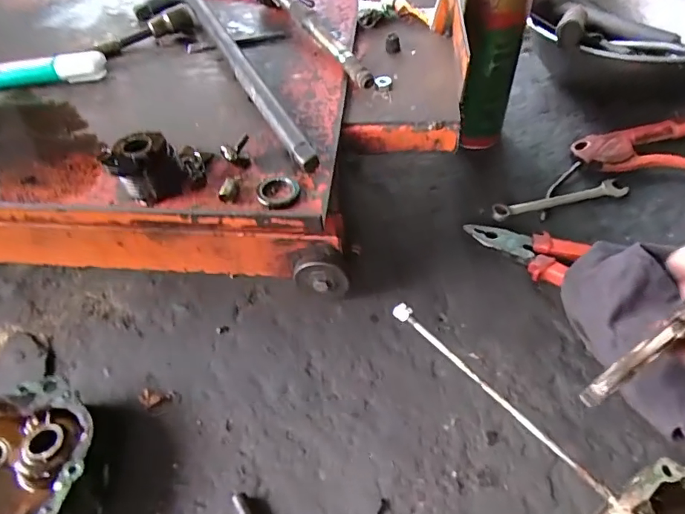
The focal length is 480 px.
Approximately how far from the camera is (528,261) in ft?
1.502

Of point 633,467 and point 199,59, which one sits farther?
point 199,59

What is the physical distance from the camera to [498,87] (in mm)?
528

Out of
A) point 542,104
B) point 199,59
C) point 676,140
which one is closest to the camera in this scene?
point 199,59

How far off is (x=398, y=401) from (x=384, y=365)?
0.033 meters

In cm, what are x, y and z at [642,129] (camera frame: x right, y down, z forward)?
(34.2, -14.5, 54.8)

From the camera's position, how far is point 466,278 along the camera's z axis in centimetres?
46.4

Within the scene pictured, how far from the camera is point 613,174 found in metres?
0.536

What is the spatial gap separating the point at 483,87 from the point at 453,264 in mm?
207

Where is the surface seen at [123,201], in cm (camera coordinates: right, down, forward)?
(-14.1, -3.6, 31.0)

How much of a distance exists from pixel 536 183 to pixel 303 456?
14.91 inches

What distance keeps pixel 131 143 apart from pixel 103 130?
8.8 centimetres

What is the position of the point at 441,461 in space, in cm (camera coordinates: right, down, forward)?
(7.3, 15.2, 35.6)

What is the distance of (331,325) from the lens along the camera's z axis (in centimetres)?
43.3

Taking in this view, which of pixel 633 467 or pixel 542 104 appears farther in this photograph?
pixel 542 104

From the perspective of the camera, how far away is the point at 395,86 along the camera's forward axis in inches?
15.14

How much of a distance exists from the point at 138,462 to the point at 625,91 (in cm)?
66.3

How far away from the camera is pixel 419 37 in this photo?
0.441 m

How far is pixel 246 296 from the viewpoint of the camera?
0.465 m

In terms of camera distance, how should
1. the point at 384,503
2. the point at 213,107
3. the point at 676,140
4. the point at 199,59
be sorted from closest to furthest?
the point at 384,503, the point at 213,107, the point at 199,59, the point at 676,140

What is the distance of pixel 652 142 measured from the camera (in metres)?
0.554

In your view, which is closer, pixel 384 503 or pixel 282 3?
pixel 384 503

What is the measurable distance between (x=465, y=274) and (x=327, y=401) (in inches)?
7.11
